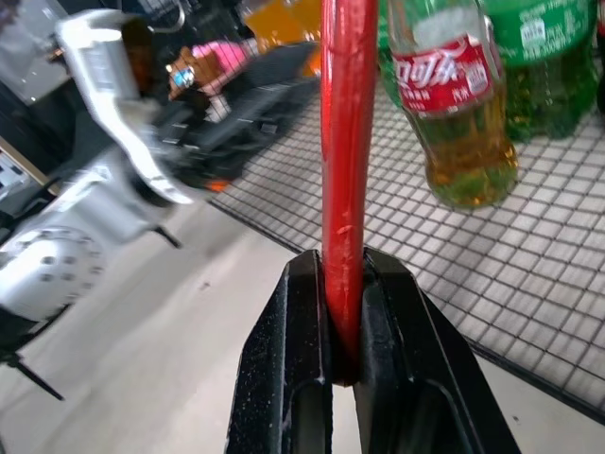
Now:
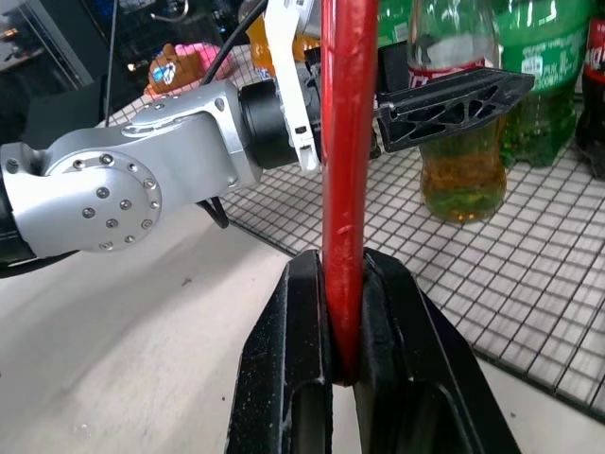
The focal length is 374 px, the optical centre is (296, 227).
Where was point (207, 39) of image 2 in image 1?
[223, 36]
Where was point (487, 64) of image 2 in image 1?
[471, 40]
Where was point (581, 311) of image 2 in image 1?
[597, 303]
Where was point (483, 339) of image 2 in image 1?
[487, 336]
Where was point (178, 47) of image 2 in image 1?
[194, 49]
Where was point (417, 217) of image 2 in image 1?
[426, 205]
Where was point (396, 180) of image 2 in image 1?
[406, 166]
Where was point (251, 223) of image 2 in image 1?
[263, 223]
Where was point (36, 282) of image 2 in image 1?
hidden
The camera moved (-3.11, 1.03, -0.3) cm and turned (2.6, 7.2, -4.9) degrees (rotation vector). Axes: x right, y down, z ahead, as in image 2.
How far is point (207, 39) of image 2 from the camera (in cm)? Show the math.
In image 1: (223, 36)
Lens distortion: small
Corrected for the turn = (223, 36) rotated by (-2.6, -7.2, 4.9) degrees = (191, 44)
Disparity in x = 191 − 207 = -16 px
Pixels from centre = 191 − 296 = -105 px
Depth = (focal length × move right − pixels from centre × move ahead) / disparity = (374 × (-3.11) − (-105) × (-0.3)) / (-16) = (-1163.14 − 31.5) / (-16) = -1194.64 / (-16) = 74.7 cm
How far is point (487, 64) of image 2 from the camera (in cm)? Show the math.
In image 1: (471, 40)
Lens distortion: small
Corrected for the turn = (471, 40) rotated by (-2.6, -7.2, 4.9) degrees = (427, 82)
Disparity in x = 427 − 487 = -60 px
Pixels from centre = 427 − 296 = 131 px
Depth = (focal length × move right − pixels from centre × move ahead) / disparity = (374 × (-3.11) − 131 × (-0.3)) / (-60) = (-1163.14 − (-39.3)) / (-60) = -1123.84 / (-60) = 18.7 cm
